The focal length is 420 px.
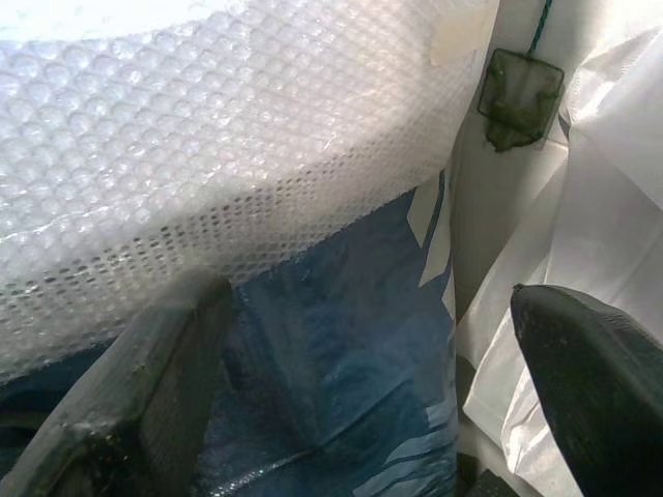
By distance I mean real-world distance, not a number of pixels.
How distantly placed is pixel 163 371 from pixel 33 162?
154mm

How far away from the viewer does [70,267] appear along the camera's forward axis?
0.205 metres

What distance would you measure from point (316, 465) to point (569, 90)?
43.9cm

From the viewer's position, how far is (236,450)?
13.89 inches

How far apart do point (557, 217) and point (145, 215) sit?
35.8cm

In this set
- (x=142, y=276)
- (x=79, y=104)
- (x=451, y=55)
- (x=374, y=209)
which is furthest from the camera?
(x=374, y=209)

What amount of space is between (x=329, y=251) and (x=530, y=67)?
11.63 inches

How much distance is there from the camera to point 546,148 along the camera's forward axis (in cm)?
46.1

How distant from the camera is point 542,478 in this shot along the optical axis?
1.509 ft

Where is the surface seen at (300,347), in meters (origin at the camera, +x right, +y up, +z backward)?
(-0.028, -0.083, -0.349)

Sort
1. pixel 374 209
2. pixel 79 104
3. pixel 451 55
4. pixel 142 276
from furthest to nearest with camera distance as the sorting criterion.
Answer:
1. pixel 374 209
2. pixel 451 55
3. pixel 142 276
4. pixel 79 104

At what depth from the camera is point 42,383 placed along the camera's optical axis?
0.241 metres

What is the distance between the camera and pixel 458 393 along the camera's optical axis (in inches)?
24.65

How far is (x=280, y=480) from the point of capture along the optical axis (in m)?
0.391

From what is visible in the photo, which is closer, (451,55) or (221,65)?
(221,65)

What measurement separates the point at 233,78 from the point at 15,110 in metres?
0.089

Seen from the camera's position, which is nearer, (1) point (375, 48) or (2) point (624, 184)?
(1) point (375, 48)

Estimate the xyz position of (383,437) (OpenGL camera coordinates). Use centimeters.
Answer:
(5.5, -21.1, -46.4)

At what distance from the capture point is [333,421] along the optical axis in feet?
1.314

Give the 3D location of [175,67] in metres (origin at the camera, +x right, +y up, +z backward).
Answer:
(-0.069, 0.078, -0.180)

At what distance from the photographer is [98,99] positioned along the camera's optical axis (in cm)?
17.0

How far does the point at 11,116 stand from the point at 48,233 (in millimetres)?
54

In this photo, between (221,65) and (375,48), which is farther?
(375,48)
